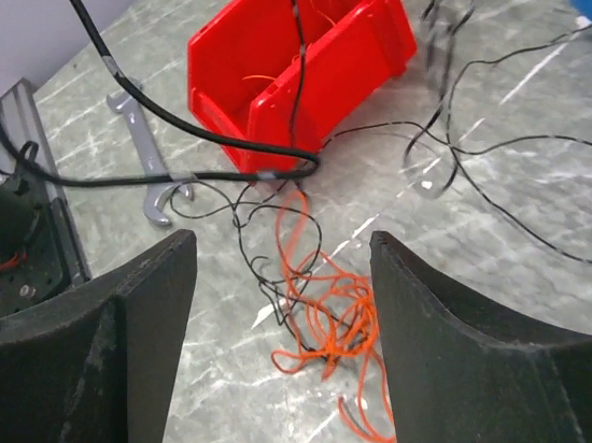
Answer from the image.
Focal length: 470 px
Q1. In terms of the image's left and right, which way does the wrench located at column 124, row 104 go to reach the red plastic bin located at column 362, row 45?
A1. right

Q2. Answer farther or closer: relative to the camera, which way must the wrench located at column 124, row 104 move to reach the red plastic bin located at column 362, row 45?
A2. closer

